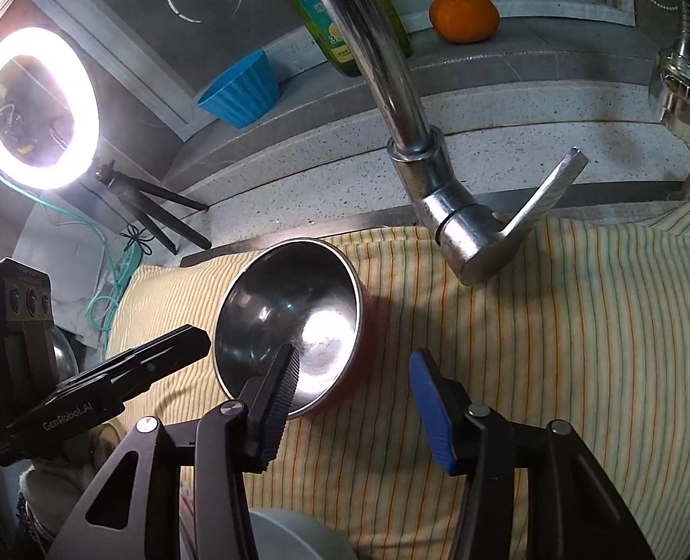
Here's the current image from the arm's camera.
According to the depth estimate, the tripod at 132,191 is thirty-one centimetres from the camera.
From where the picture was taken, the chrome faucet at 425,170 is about fifteen centimetres away.
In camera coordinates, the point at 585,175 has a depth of nineteen centimetres.
